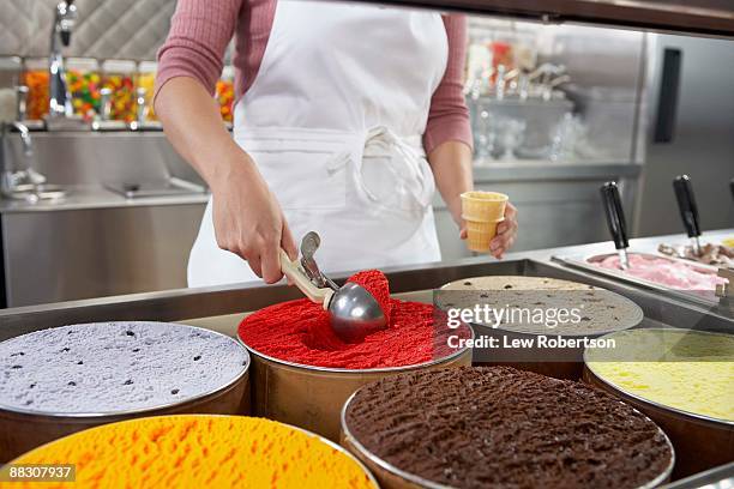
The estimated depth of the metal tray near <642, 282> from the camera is 5.2 ft.
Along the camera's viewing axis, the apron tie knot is 5.5 ft out.
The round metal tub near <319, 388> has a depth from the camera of 4.0 ft.
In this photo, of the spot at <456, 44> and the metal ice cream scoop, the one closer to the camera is the metal ice cream scoop.
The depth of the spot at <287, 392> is 4.0 ft.
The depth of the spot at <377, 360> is 4.1 ft.
